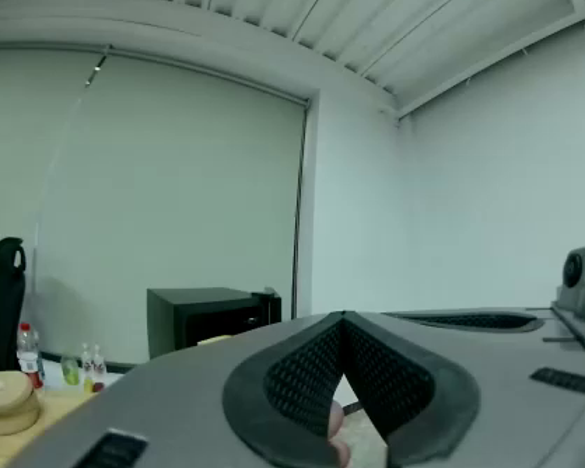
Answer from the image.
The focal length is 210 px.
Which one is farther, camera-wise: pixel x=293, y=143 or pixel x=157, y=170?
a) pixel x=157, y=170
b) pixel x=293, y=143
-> b) pixel x=293, y=143
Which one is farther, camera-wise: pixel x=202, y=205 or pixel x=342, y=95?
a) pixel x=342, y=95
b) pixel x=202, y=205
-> a) pixel x=342, y=95
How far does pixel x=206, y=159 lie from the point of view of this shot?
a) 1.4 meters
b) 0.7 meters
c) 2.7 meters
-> a) 1.4 meters
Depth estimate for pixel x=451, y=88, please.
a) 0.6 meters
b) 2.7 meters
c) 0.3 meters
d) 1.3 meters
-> d) 1.3 meters
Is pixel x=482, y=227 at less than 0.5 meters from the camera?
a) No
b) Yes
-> a) No
